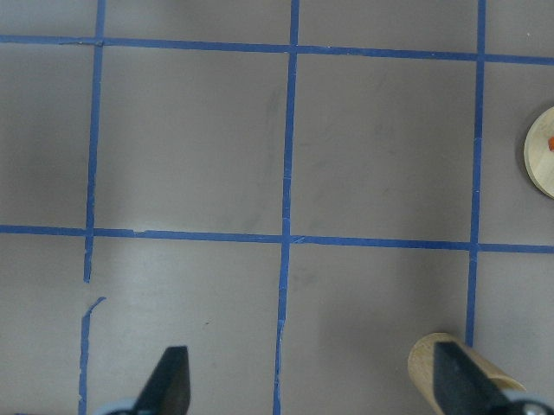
the point at (459, 115) z-depth:
0.500 m
the point at (459, 115) distance from the point at (492, 129):
0.046 m
depth at the point at (284, 171):
0.499 m
the point at (14, 329) / the point at (284, 171) distance:
0.393 m
the point at (224, 176) camera range:
0.499 m
the point at (14, 329) range from camera:
0.499 m
depth at the point at (492, 129):
0.501 m
